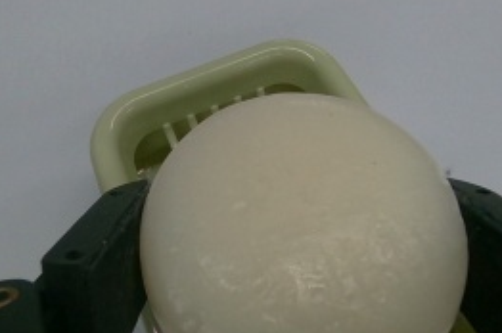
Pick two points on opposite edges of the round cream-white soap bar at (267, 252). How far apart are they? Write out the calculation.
Real size: about 6.1 cm
Edge pixels: (142, 252), (466, 252)
Apparent size = 466 - 142 = 324 px
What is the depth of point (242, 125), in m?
0.086
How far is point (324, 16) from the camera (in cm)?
18.6
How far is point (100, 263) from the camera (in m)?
0.068
